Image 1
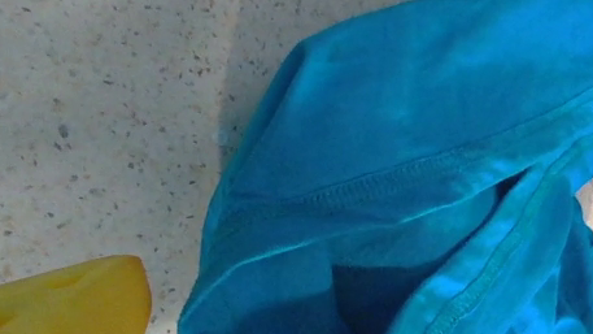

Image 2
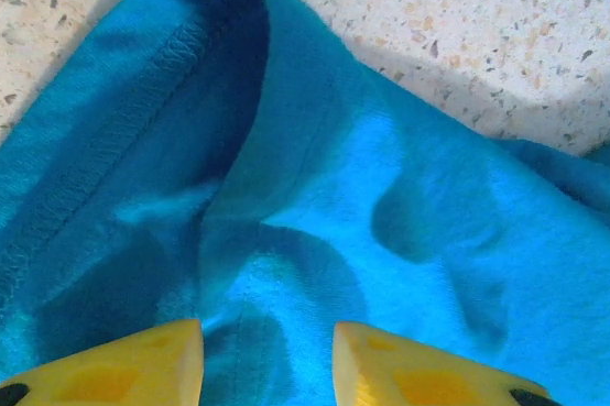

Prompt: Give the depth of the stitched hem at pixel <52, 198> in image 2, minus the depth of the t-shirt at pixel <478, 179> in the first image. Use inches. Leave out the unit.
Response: -4.6

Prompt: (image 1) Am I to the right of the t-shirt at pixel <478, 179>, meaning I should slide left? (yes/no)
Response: no

